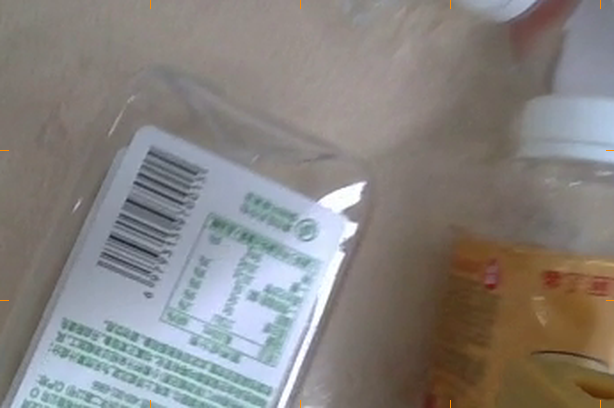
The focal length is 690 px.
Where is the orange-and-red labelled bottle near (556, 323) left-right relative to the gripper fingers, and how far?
right by 7.6 centimeters
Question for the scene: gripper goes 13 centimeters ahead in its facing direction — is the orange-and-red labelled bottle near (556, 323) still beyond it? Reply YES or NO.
NO
